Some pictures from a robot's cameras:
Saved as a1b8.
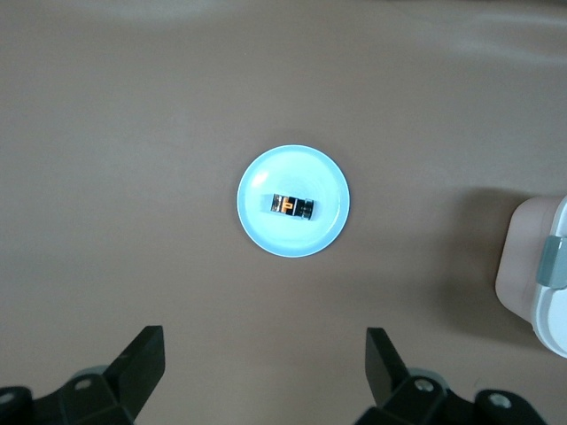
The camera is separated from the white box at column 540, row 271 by 17.2 inches.
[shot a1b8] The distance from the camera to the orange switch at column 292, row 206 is 21.6 inches.
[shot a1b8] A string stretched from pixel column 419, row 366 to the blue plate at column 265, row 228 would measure 14.2 inches.
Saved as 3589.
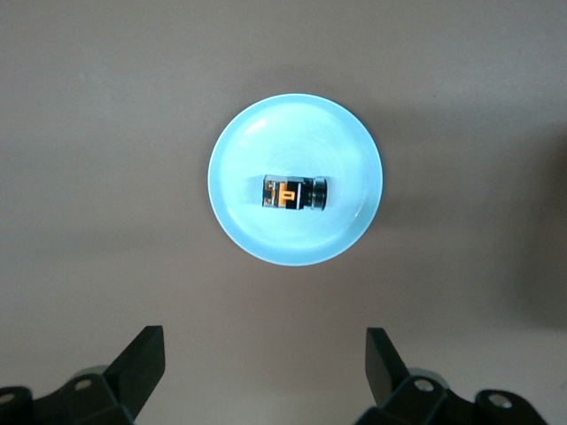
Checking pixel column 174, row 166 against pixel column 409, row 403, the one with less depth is pixel column 409, row 403.
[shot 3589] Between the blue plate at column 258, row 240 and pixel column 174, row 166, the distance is 4.9 inches.
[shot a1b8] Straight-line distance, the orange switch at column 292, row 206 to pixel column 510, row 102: 16.0 inches.
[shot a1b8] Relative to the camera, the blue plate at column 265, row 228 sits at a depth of 23.0 inches.
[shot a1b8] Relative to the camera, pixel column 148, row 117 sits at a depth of 22.9 inches.
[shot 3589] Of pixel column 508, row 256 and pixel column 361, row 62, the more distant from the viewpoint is pixel column 508, row 256.
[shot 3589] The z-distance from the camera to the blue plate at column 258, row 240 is 15.6 inches.
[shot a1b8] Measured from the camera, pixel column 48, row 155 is 23.1 inches away.
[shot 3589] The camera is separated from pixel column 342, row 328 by 17.1 inches.
